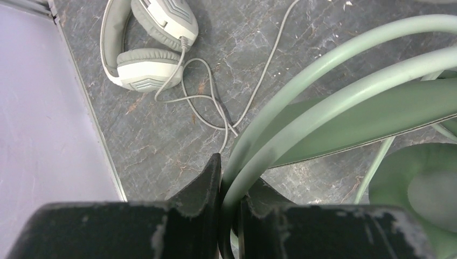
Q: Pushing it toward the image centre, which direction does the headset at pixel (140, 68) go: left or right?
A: Right.
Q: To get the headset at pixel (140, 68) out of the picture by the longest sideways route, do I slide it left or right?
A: Right.
